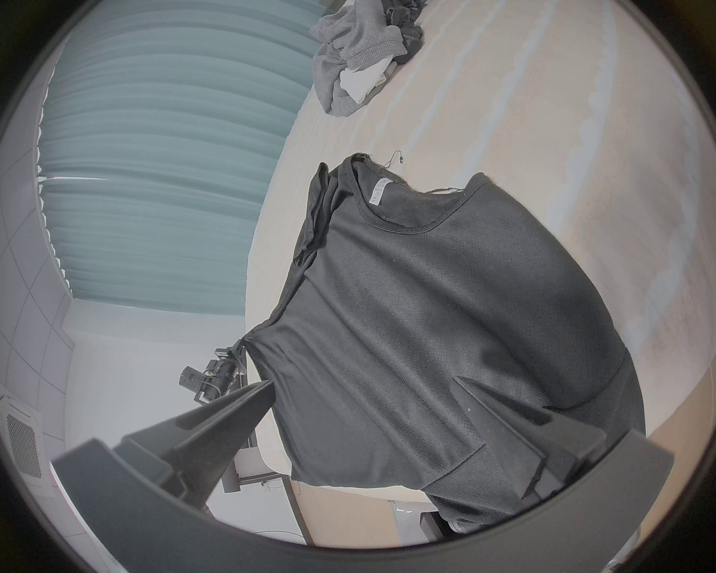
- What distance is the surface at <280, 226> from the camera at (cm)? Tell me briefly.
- About 57.6 centimeters.
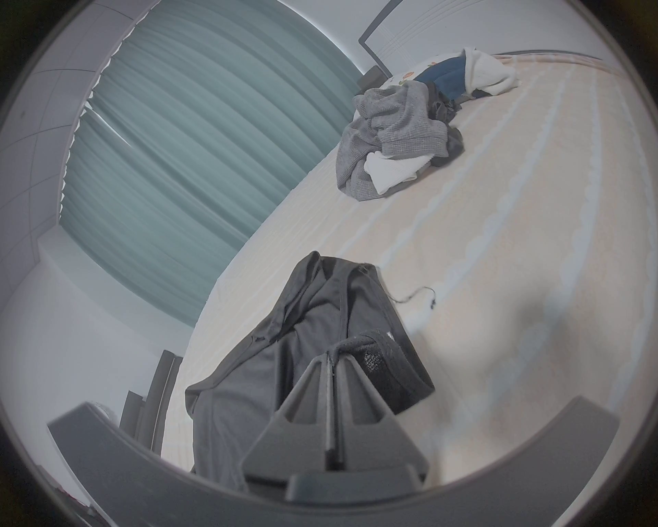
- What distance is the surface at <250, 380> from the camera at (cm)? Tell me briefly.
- About 21.5 centimeters.
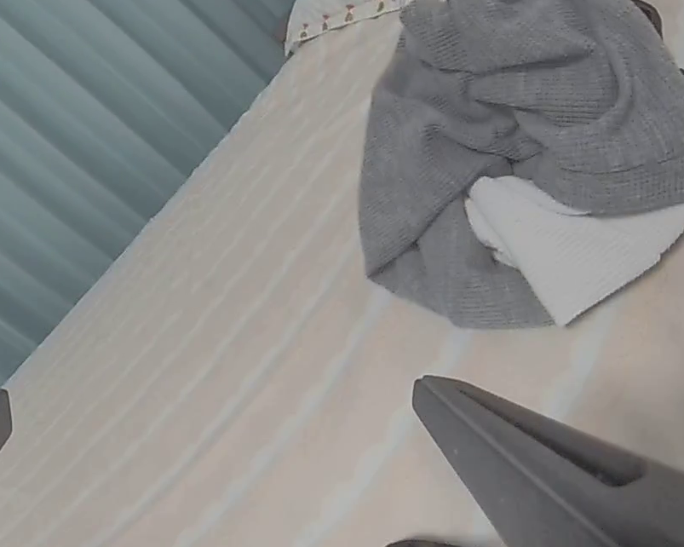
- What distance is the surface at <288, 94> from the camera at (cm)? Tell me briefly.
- About 85.1 centimeters.
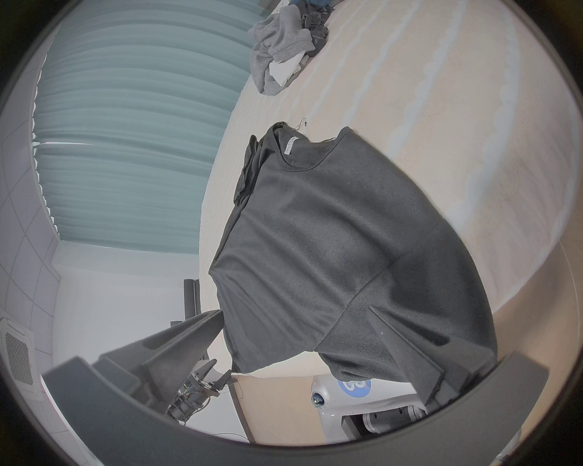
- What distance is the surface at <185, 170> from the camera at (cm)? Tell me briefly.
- About 141.9 centimeters.
